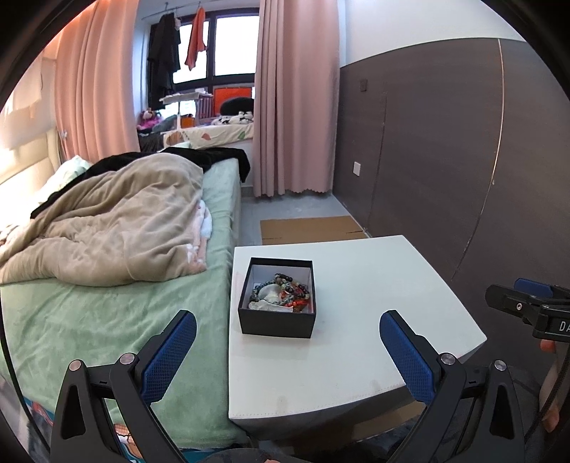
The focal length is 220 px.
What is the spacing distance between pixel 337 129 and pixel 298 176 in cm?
54.2

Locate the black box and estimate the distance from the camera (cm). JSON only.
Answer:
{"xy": [277, 322], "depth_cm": 28.7}

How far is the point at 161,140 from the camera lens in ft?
4.79

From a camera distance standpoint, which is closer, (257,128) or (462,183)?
(462,183)

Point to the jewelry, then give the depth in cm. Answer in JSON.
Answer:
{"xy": [281, 292], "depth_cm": 35.0}

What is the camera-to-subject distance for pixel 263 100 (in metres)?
1.34

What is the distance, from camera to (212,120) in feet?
6.15

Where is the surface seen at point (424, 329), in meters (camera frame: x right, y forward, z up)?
(0.233, 0.301, -0.140)

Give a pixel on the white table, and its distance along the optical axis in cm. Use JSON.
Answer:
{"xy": [356, 342], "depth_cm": 29.8}

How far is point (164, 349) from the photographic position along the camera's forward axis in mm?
72

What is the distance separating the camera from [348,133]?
146.3 cm

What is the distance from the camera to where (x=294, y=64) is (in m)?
1.22

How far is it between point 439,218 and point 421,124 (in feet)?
1.44

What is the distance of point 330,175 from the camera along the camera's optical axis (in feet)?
5.89

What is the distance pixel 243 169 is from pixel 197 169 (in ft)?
2.25

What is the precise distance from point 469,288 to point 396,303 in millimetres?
536

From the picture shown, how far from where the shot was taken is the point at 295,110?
1433mm

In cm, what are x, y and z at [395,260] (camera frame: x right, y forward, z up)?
(24.9, 45.8, -2.9)

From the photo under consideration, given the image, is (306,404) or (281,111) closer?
(306,404)

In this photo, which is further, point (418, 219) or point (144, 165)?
point (418, 219)
